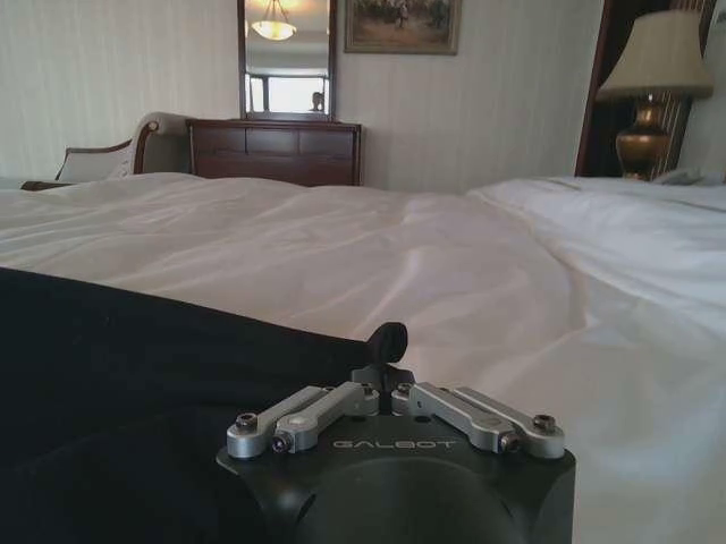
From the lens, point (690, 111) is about 2043 mm away.
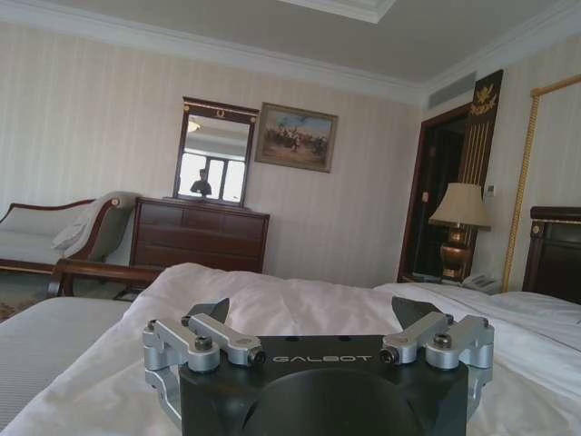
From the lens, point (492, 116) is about 2811 mm away.
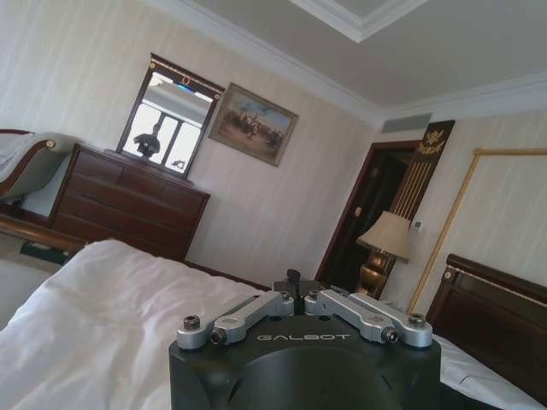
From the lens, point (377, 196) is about 3872 mm away.
